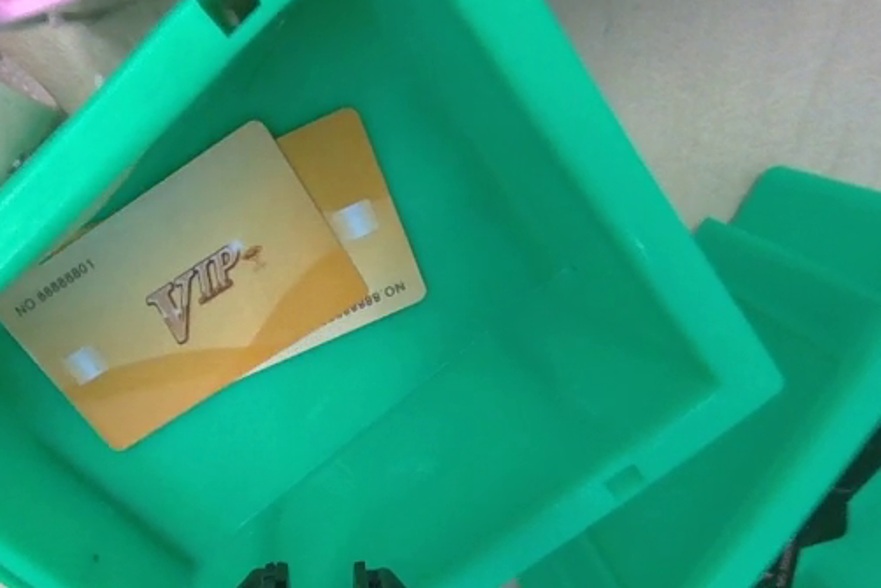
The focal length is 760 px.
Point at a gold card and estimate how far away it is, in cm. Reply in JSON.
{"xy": [181, 290], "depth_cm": 20.3}
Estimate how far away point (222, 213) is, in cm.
19.4
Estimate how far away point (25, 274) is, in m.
0.20
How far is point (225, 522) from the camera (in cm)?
23.8
